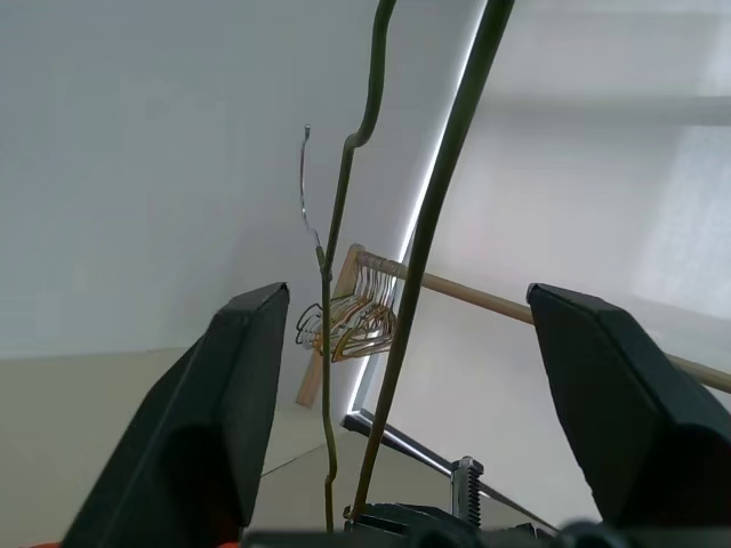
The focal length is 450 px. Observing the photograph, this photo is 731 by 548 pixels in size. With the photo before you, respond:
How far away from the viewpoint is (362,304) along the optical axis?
88.7cm

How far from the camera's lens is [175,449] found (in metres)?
0.065

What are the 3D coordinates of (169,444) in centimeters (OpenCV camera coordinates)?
(-2.8, 2.5, 6.4)

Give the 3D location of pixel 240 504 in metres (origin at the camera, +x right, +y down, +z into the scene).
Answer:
(-0.021, 0.038, 0.073)

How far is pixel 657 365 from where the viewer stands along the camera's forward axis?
0.222 feet

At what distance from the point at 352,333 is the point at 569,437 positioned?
73.5 centimetres

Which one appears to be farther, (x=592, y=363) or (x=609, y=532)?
(x=592, y=363)

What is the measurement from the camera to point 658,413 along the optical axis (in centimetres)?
6.4

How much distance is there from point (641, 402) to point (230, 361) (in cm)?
6.2

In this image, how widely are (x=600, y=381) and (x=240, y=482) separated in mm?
62

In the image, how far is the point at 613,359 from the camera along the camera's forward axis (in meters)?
0.071

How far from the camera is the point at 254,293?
9.4cm

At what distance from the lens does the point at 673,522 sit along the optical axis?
0.220ft

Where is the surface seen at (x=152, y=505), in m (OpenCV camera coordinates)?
(-0.029, 0.032, 0.061)

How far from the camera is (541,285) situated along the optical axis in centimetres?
10.1

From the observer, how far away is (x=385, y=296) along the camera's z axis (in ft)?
2.960

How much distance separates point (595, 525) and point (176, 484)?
0.057 meters

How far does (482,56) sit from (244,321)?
0.058m
